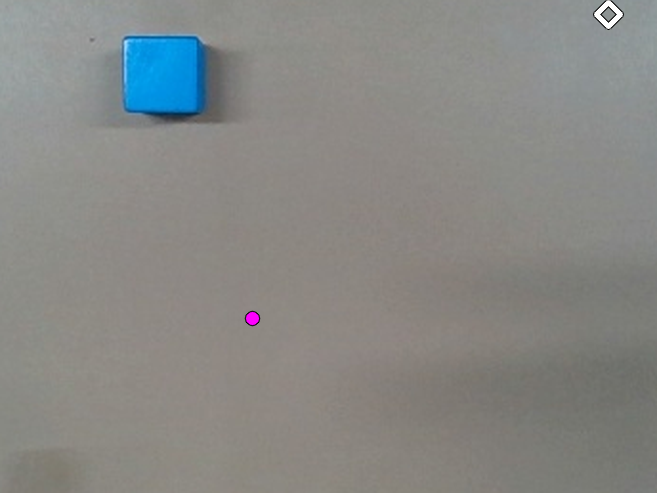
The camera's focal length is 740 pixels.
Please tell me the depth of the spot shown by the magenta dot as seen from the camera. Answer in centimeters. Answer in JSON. {"estimate_cm": 56.0}
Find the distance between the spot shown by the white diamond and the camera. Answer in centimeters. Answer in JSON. {"estimate_cm": 54.2}
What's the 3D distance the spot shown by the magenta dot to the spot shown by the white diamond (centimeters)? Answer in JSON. {"estimate_cm": 33.7}
